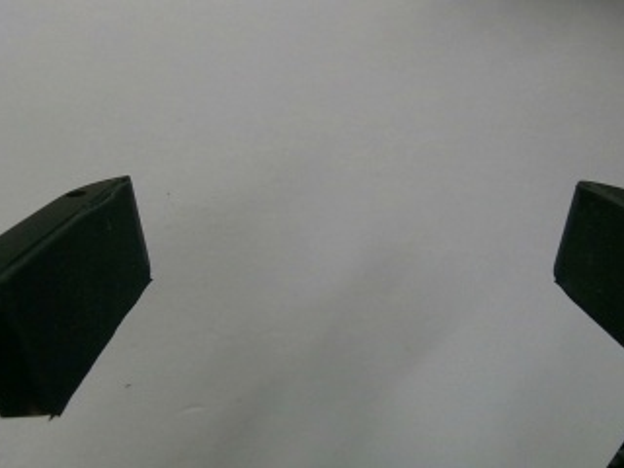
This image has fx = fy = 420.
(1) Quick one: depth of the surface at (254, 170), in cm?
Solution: roughly 21.1 cm
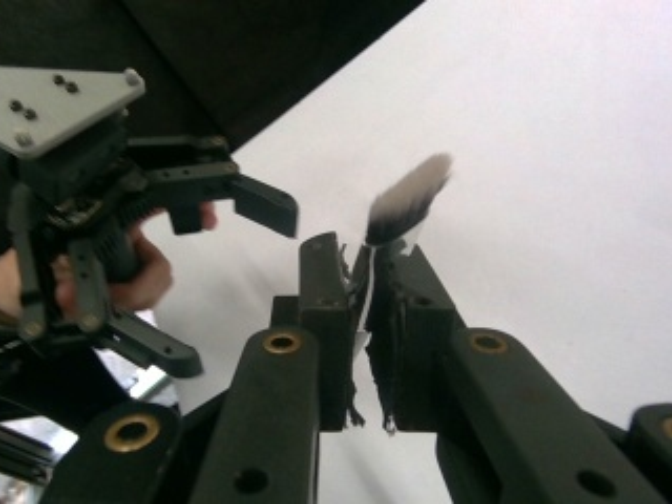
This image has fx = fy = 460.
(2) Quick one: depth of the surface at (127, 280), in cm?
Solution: roughly 25.8 cm
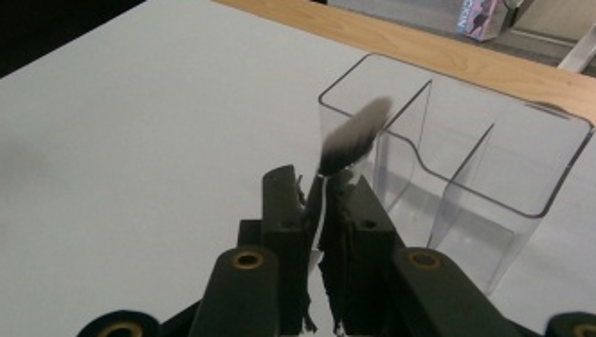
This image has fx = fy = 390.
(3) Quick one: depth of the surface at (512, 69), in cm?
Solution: roughly 43.1 cm
